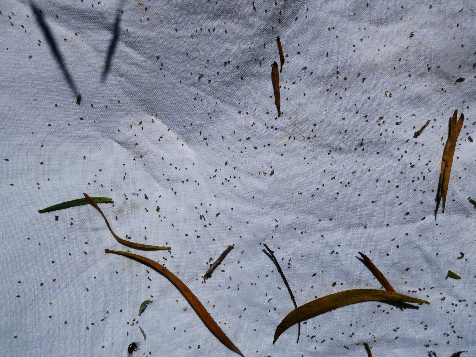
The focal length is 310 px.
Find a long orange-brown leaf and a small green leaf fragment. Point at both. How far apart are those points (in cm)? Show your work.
Long orange-brown leaf: pixel (338, 303), depth ≈ 18.7 cm
Small green leaf fragment: pixel (74, 203), depth ≈ 18.6 cm
Gap across the image ≈ 16.9 cm
Depth gap = 18.7 - 18.6 = 0.1 cm
Straight-line distance = √(gap across the image² + depth gap²) = √(16.9² + 0.1²) = 16.9 cm
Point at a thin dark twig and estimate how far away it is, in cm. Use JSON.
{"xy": [285, 283], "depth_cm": 18.8}
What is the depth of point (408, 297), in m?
0.185
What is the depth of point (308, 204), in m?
0.189
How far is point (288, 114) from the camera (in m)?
0.189
